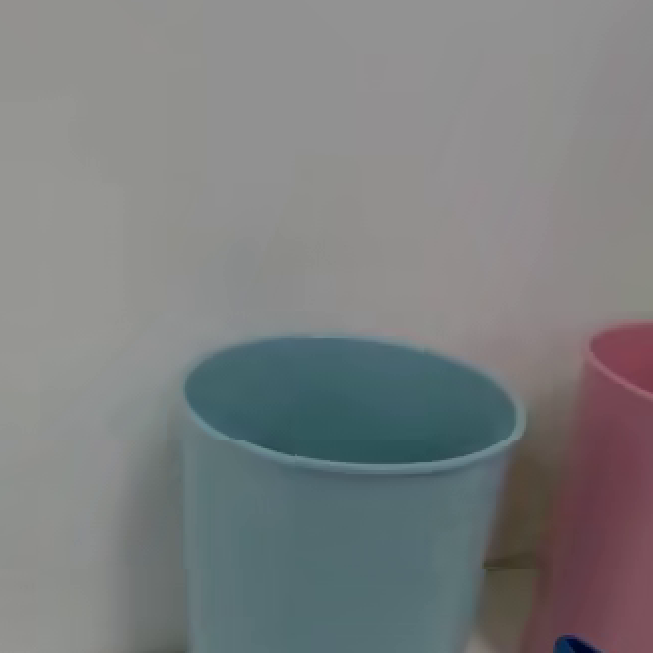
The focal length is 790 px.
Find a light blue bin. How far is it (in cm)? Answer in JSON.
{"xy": [342, 571], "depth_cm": 33.5}
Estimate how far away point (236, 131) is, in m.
0.407
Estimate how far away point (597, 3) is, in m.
0.456
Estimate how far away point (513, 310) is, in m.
0.527
